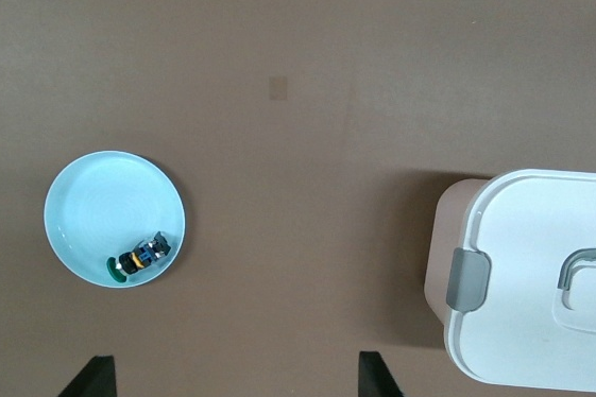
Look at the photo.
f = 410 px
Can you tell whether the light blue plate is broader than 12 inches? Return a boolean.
false

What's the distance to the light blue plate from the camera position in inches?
The range from the camera to the light blue plate is 21.7 inches.

